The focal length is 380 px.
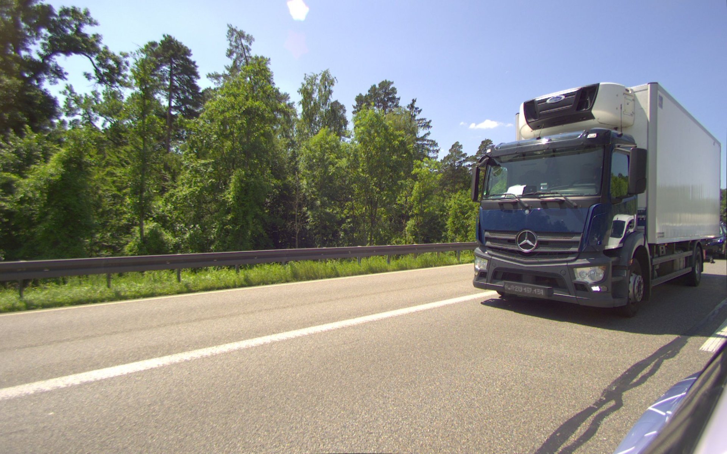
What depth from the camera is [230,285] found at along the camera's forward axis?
868 cm

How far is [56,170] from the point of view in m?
15.5

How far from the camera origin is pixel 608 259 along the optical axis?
556 cm

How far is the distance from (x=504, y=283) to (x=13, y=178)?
63.3 ft

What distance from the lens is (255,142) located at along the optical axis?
64.0 feet

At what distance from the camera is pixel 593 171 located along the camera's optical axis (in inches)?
257

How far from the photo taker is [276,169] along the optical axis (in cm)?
3250

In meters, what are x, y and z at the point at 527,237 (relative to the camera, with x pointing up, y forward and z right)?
(-0.23, 6.27, 2.82)

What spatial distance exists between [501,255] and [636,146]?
3045 mm

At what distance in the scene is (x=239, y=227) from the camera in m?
19.2

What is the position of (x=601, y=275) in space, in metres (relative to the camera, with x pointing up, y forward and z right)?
(-0.76, 5.65, 3.65)

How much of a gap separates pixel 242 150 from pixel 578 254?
56.1 feet

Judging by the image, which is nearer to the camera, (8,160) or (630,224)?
(630,224)

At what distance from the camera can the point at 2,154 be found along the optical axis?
54.2 feet

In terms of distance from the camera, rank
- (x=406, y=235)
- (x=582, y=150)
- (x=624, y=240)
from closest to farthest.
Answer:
1. (x=624, y=240)
2. (x=582, y=150)
3. (x=406, y=235)

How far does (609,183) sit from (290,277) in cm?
722

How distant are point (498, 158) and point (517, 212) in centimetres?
116

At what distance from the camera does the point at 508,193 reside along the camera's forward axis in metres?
6.71

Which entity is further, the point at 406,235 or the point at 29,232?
the point at 406,235

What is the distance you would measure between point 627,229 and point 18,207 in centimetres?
2033

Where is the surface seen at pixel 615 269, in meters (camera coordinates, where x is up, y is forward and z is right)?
(-0.70, 5.87, 4.01)

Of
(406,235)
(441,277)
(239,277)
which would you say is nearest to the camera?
(239,277)
